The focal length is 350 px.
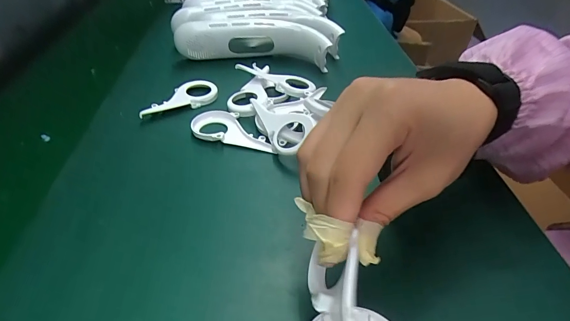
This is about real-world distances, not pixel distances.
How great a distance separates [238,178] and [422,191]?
177mm

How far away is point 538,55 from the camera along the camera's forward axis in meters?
0.236

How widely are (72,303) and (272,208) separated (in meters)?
0.216

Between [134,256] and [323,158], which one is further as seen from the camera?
[134,256]

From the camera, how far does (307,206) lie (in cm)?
18.9

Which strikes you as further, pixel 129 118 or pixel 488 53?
pixel 129 118

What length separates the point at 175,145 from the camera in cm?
34.6

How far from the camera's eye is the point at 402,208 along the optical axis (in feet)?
0.611

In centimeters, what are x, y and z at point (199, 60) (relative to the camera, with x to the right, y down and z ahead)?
(-11.6, -13.6, 47.7)

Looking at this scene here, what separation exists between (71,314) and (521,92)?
16.42 inches

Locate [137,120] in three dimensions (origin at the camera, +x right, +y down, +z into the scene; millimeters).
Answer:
(-150, -41, 356)

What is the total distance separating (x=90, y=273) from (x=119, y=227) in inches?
2.06

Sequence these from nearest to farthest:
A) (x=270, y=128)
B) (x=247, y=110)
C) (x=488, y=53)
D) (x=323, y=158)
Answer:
(x=323, y=158), (x=488, y=53), (x=270, y=128), (x=247, y=110)

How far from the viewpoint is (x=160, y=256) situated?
13.75 inches

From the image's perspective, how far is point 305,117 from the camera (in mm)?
323

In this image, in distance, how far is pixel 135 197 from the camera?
0.340 metres

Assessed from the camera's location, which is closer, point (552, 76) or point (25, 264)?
point (552, 76)

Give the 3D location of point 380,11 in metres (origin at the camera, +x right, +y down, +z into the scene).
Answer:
(0.316, -0.495, 1.156)

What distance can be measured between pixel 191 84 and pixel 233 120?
3.34 inches

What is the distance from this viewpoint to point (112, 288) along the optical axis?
345 mm

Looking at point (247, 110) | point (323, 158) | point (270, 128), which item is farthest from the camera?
point (247, 110)

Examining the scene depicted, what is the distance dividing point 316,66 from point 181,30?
180 mm

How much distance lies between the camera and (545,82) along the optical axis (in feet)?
0.724
